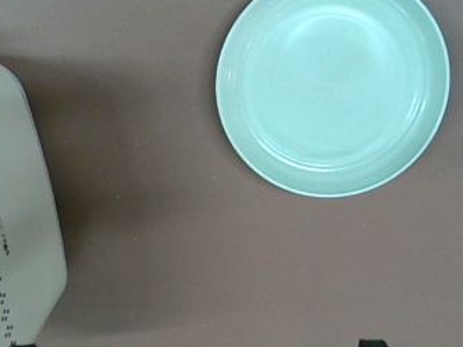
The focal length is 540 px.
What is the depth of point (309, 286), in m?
0.54
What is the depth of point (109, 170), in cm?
50.4
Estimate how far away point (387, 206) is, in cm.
51.7
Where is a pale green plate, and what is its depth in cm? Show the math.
Location: (332, 71)
Endpoints: (252, 1), (411, 160)
Size in the image = sqrt((411 - 252)**2 + (160 - 1)**2) = 225 px
Actual size ~ 19.9 cm
Distance from the camera = focal length * actual size / size in the image = 540 * 19.9 / 225 = 47.8 cm
